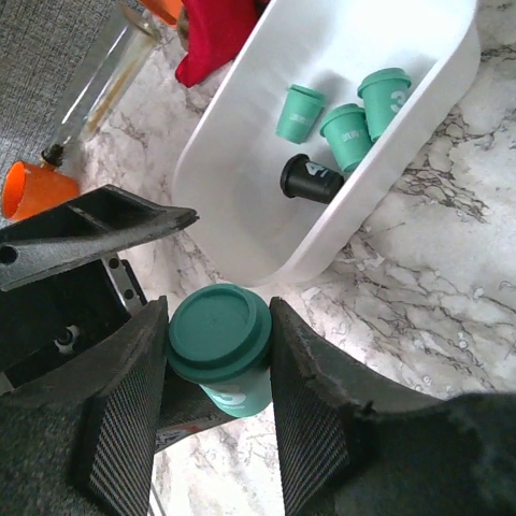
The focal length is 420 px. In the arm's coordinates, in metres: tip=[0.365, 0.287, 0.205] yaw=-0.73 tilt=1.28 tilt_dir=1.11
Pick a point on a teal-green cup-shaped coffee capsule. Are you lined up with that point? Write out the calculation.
Teal-green cup-shaped coffee capsule: pixel (218, 346)
Spot straight below the gripper: (208, 311)
Gap right in the image ≈ 0.015 m
Gap up in the image ≈ -0.014 m
Image right, in the arm's axes = (cos(yaw), sin(yaw)) = (cos(-0.73), sin(-0.73)) = (0.745, -0.667)
Image up, in the arm's axes = (-sin(yaw), cos(yaw)) = (0.667, 0.745)
Move = gap right · image right + gap up · image up = 0.015 · (0.745, -0.667) + (-0.014) · (0.667, 0.745) = (0.002, -0.020) m
Goal = tip + move = (0.365, 0.287) + (0.002, -0.020) = (0.367, 0.267) m
Distance to move = √(0.002² + (-0.020)²) = 0.02010 m
Lined up (within 0.02 m)? 0.02010 ≥ 0.02, so no
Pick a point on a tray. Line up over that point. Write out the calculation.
Tray: pixel (261, 237)
Spot straight below the gripper: (208, 311)
Gap right in the image ≈ -0.112 m, ignoring height (the point only appears right of the landing spot because of the viewpoint)
Gap up in the image ≈ 0.106 m
Image right, in the arm's axes = (cos(yaw), sin(yaw)) = (cos(-0.73), sin(-0.73)) = (0.745, -0.667)
Image up, in the arm's axes = (-sin(yaw), cos(yaw)) = (0.667, 0.745)
Move = gap right · image right + gap up · image up = -0.112 · (0.745, -0.667) + 0.106 · (0.667, 0.745) = (-0.013, 0.154) m
Goal = tip + move = (0.365, 0.287) + (-0.013, 0.154) = (0.352, 0.441) m
Distance to move = √((-0.013)² + 0.154²) = 0.155 m
Lined up to begin with (within 0.02 m)? 0.155 ≥ 0.02, so no
